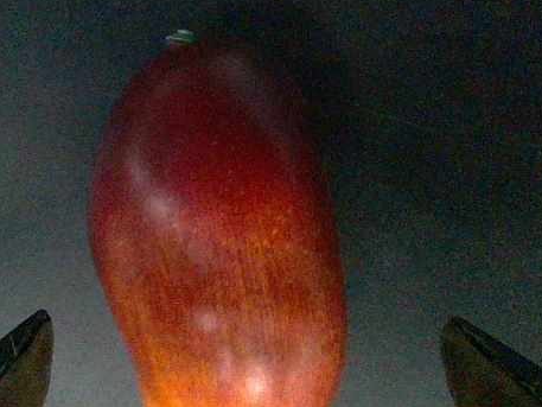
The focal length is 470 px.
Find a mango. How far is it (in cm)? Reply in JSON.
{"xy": [214, 268], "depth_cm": 9.7}
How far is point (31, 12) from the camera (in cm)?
15.3
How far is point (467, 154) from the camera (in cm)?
14.8
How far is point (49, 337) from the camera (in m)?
0.097
